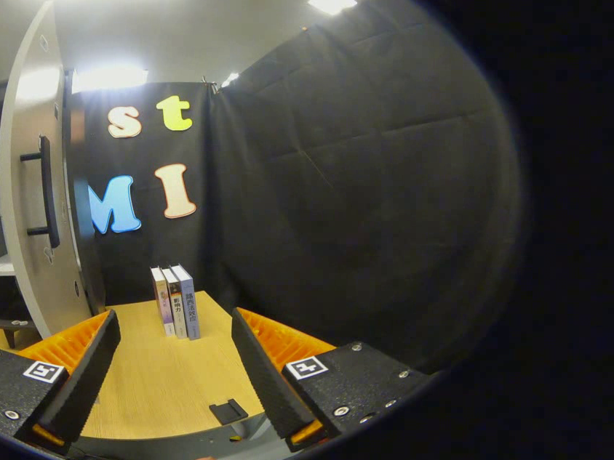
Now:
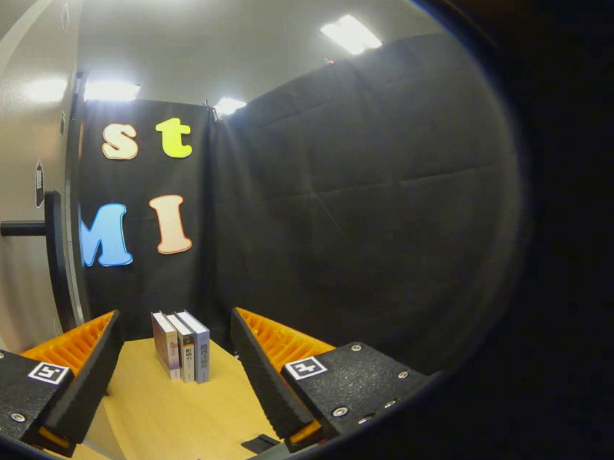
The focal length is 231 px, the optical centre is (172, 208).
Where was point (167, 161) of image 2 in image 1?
[169, 135]
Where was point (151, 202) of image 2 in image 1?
[156, 172]
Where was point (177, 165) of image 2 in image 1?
[179, 137]
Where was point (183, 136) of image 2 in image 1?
[183, 111]
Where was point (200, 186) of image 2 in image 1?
[202, 154]
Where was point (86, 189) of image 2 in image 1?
[96, 165]
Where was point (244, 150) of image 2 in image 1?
[239, 118]
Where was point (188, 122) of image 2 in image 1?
[187, 98]
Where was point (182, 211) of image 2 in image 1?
[186, 178]
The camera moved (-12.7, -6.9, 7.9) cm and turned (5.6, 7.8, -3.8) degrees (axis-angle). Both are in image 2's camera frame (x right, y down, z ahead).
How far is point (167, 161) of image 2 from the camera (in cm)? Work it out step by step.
Same point in image 1: (169, 135)
Lens distortion: too large to triangulate
Estimated depth ≈ 111.3 cm
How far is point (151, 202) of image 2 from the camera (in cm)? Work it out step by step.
Same point in image 1: (156, 172)
Lens distortion: small
Without the rotation = (156, 172) rotated by (-5.6, -7.8, 3.8) degrees = (126, 192)
Disparity in x = 126 − 151 = -25 px
Pixels from centre = 126 − 172 = -46 px
Depth = (focal length × move right − pixels from centre × move ahead) / disparity = (231 × (-12.7) − (-46) × 7.9) / (-25) = (-2933.7 − (-363.4)) / (-25) = -2570.3 / (-25) = 102.8 cm
